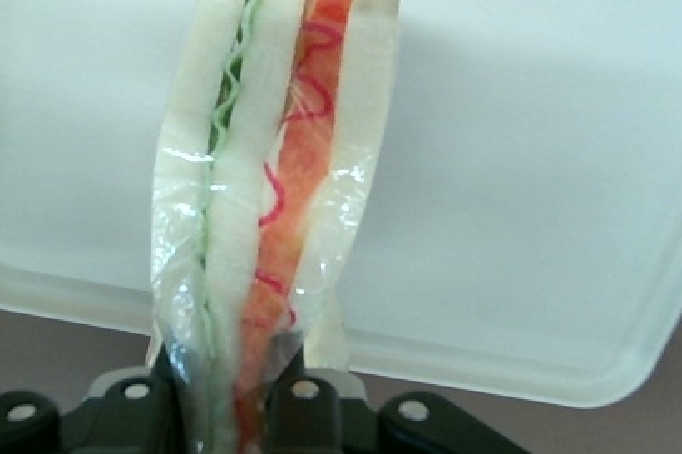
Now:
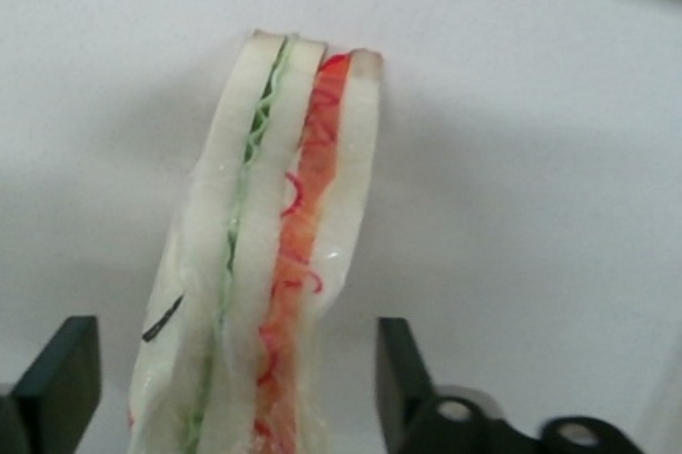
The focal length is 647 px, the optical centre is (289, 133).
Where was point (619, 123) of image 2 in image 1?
[655, 13]
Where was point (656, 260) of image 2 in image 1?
[678, 121]
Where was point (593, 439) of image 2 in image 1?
on the gripper
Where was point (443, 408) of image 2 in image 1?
on the gripper
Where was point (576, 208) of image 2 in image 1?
[618, 82]
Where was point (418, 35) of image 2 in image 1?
out of view
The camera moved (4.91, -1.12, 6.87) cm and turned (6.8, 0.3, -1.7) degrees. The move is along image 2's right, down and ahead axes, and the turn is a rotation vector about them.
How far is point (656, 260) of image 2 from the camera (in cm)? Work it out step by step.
In image 1: (678, 121)
Lens distortion: small
Corrected for the turn = (678, 121) rotated by (-6.8, -0.3, 1.7) degrees = (675, 209)
Disparity in y = 209 - 260 = -51 px
Pixels from centre = 209 - 133 = 76 px
Depth = (focal length * move down - pixels from centre * move ahead) / disparity = (647 * (-1.12) - 76 * 6.87) / (-51) = (-724.64 - 522.12) / (-51) = -1246.76 / (-51) = 24.4 cm
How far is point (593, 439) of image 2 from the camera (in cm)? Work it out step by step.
In image 1: it moves with the camera, so can't triangulate
Depth by eye ≈ 10.0 cm
